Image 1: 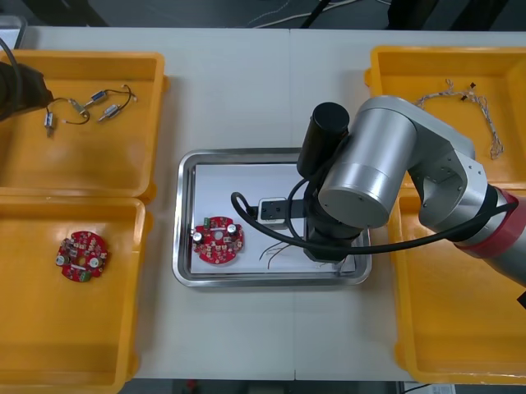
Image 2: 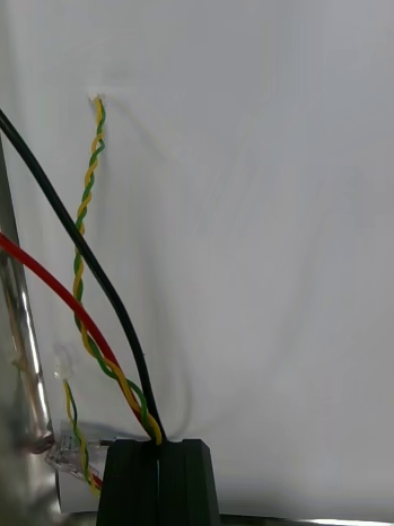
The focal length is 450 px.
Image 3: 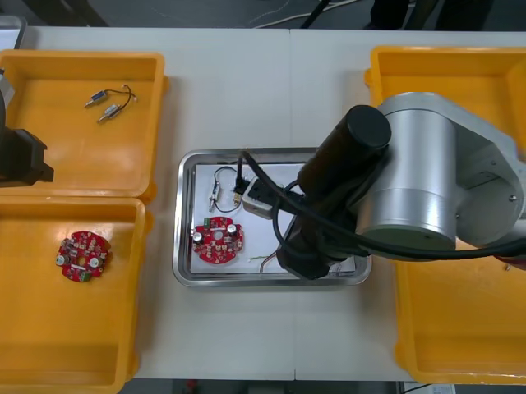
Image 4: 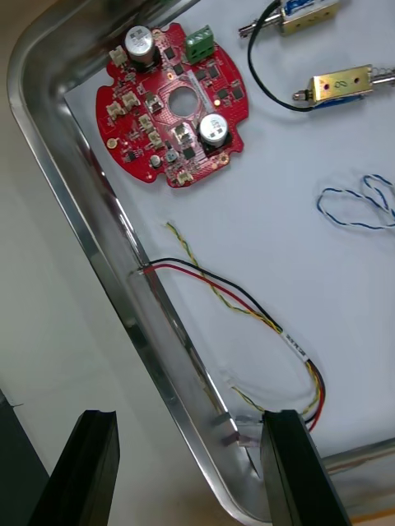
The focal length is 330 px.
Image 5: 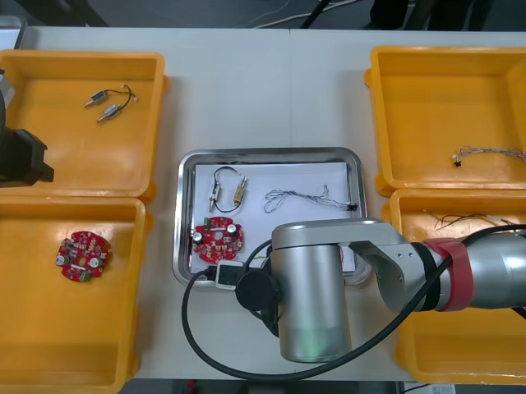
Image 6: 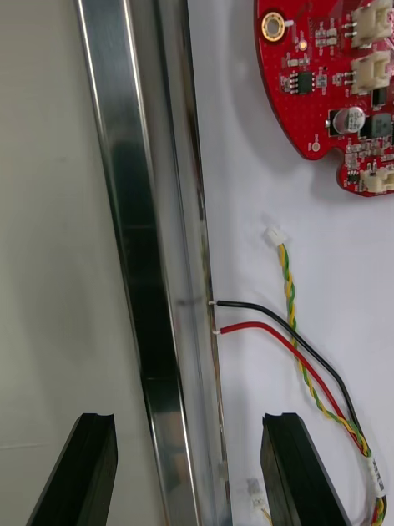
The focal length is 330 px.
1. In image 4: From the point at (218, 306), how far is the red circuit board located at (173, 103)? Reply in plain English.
Close to 0.130 metres.
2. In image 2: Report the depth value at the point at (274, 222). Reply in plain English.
Its depth is about 0.140 metres.
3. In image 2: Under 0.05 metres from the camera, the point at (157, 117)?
No
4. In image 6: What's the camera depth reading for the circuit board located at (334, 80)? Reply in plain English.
Somewhere near 0.086 metres.
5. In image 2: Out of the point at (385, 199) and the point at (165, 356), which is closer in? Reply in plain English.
The point at (385, 199) is nearer the lens.
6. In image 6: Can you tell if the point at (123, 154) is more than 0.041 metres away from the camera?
Yes
